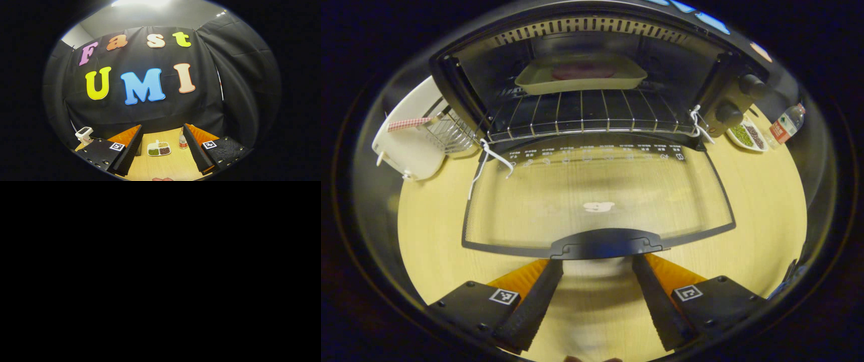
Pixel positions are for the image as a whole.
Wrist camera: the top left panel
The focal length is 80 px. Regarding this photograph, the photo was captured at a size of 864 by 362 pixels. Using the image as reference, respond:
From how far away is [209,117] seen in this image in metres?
0.670

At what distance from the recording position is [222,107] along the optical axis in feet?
2.036

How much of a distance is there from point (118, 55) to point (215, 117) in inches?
44.28

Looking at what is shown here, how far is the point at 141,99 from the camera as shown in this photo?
609 mm

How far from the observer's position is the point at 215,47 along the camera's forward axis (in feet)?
1.676

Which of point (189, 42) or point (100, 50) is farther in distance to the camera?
point (189, 42)

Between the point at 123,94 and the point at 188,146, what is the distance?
653 mm

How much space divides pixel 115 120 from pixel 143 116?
266 mm

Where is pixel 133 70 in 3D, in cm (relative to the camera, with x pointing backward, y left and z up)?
(-59.0, 22.0, 19.9)

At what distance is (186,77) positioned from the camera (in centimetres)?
64.5

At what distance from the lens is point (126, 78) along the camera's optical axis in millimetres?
581

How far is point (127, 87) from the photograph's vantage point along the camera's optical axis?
1.923 ft

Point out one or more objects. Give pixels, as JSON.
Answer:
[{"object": "water bottle", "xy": [182, 141]}]

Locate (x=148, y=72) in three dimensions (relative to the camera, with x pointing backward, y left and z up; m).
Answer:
(-0.609, 0.101, 0.177)

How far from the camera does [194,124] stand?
0.705 m

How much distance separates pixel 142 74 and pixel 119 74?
0.619 ft
